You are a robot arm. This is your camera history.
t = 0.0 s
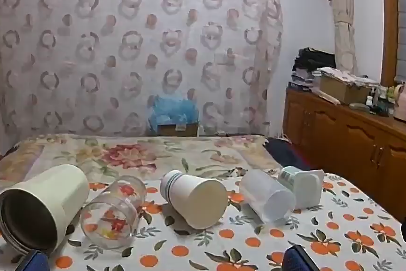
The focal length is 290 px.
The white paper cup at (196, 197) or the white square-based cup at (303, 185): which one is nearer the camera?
the white paper cup
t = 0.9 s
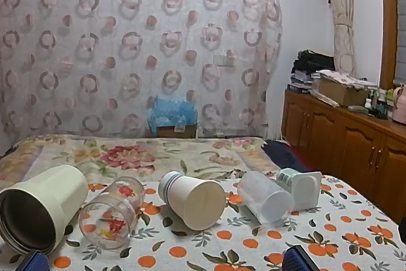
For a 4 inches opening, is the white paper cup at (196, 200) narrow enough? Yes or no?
yes
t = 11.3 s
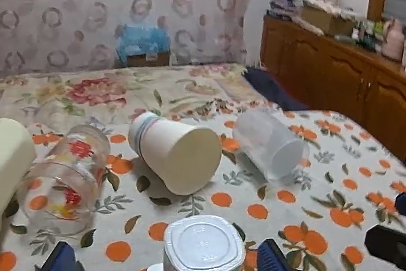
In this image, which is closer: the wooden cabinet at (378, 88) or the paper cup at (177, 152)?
the paper cup
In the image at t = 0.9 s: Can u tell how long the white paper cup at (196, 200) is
3.8 inches
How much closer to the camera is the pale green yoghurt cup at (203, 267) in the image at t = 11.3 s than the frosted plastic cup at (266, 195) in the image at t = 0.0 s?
8.9 inches
